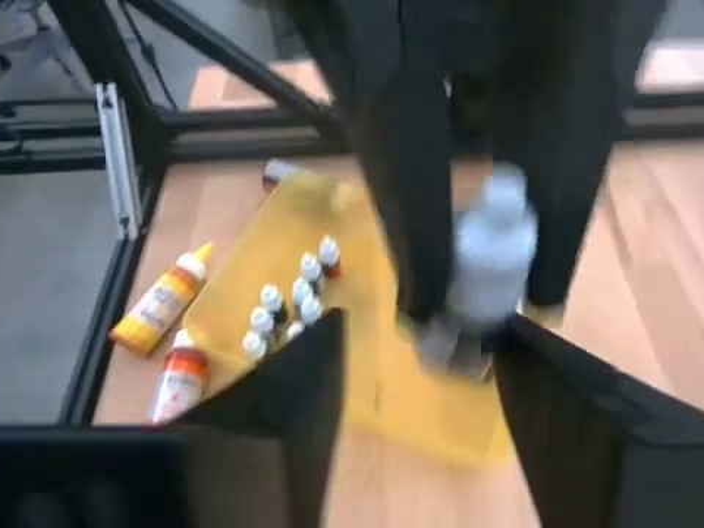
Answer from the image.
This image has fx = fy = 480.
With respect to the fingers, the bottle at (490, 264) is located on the right.
